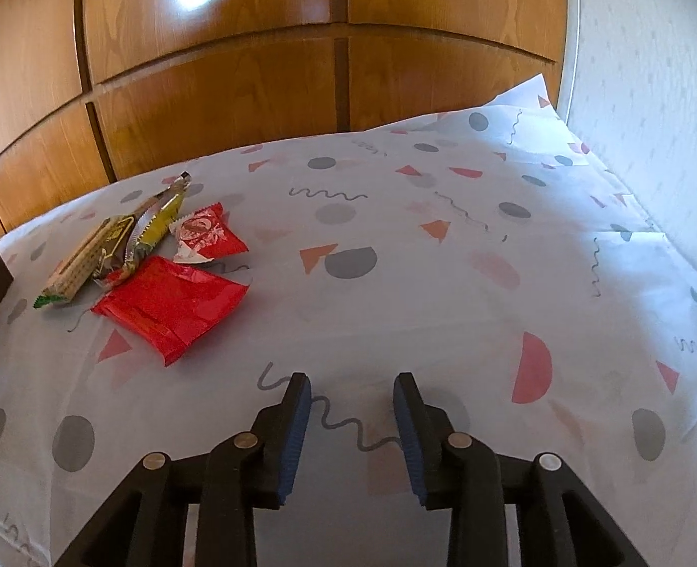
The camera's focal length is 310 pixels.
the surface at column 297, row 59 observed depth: 0.33 m
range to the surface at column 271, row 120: 0.38 m
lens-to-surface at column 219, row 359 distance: 0.13 m
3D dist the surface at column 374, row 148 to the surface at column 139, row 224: 0.27 m
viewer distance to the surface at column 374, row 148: 0.34 m
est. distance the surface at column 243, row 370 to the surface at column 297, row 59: 0.39 m
